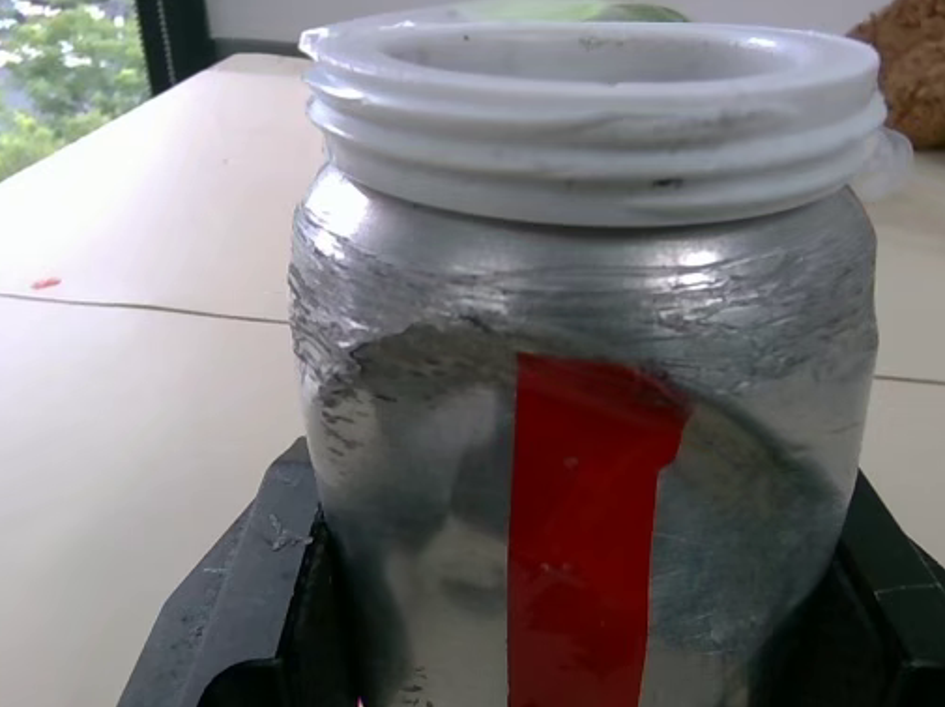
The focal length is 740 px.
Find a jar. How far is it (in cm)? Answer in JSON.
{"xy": [586, 492], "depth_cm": 5.6}
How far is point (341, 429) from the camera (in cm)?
6.2
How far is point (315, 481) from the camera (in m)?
0.07
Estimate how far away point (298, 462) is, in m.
0.08
